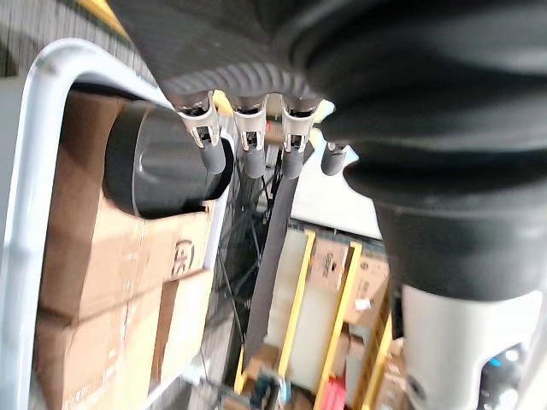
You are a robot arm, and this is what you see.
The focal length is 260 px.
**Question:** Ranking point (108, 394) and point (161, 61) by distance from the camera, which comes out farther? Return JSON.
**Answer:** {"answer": "point (108, 394)"}

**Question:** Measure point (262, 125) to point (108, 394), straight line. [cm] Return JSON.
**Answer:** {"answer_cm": 47.2}

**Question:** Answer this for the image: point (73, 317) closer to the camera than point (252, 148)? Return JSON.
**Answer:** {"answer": false}

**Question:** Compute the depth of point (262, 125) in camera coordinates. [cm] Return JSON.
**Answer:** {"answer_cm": 14.8}

